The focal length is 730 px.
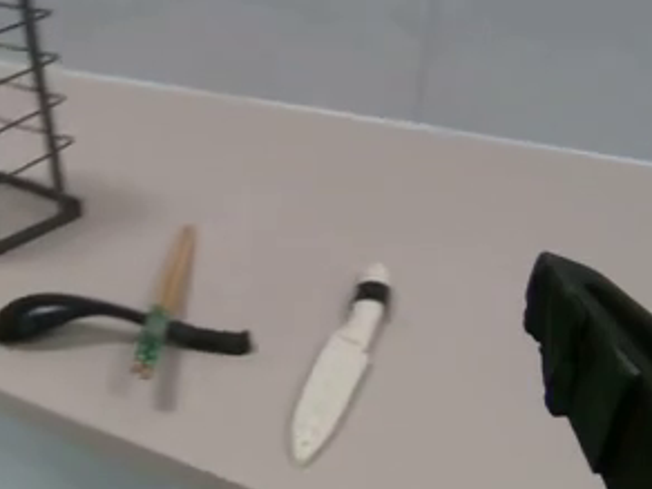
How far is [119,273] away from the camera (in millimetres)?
500

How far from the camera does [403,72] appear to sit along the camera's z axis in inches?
35.22

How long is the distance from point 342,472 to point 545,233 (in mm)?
342

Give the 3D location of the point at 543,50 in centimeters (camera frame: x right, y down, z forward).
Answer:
(22.8, -20.7, 84.6)

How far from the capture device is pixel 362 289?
50.0 centimetres

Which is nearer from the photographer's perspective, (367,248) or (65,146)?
(367,248)

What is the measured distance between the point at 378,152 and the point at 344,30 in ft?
0.657

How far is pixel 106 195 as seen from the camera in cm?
61.7

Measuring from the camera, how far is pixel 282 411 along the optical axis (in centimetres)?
39.9

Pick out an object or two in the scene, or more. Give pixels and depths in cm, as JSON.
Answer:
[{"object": "spoon", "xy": [59, 313], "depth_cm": 42.4}]

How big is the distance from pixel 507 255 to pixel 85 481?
1.180ft

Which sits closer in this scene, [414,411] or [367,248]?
[414,411]

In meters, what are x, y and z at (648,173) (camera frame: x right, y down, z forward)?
(0.313, -0.068, 0.788)

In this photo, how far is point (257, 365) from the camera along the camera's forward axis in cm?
43.0

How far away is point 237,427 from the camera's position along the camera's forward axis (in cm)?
38.2

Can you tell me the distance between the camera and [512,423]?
1.357ft

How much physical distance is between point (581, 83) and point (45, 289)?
628mm
